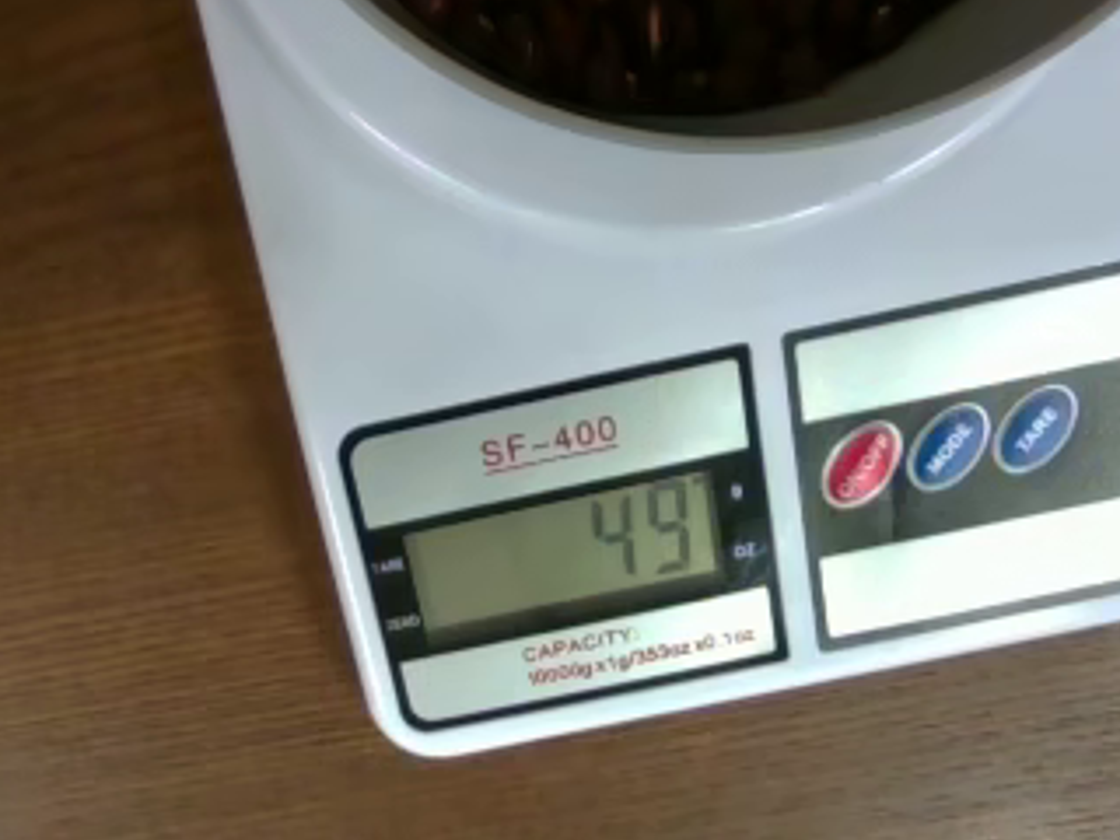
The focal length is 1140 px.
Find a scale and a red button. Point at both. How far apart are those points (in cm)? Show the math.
Scale: at (768, 386), depth ≈ 18.5 cm
Red button: at (869, 453), depth ≈ 18.8 cm
Gap across the image ≈ 2.1 cm
Depth gap = 18.8 - 18.5 = 0.3 cm
Straight-line distance = √(gap across the image² + depth gap²) = √(2.1² + 0.3²) = 2.1 cm
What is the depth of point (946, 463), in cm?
18.9
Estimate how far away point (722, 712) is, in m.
0.217
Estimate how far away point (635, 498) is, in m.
0.191
